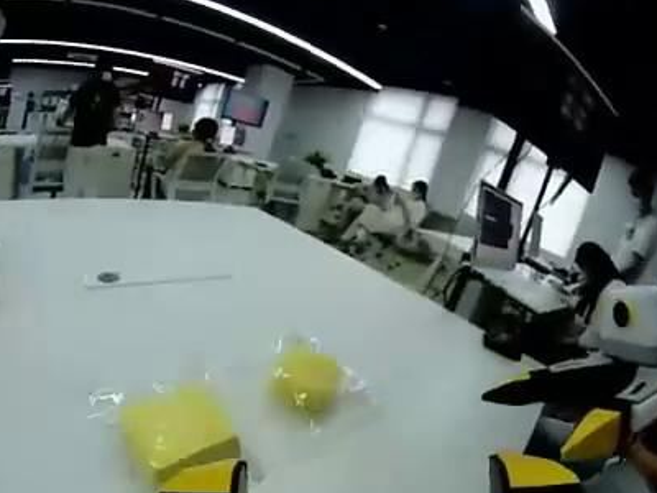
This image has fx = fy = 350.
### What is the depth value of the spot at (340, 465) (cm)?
28.1 cm

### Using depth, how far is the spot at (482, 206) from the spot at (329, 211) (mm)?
3866 mm

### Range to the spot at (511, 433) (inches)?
15.1 in

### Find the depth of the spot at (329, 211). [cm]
472.2 cm

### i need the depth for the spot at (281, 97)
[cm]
655.5 cm

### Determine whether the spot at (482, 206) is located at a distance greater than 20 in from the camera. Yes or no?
Yes

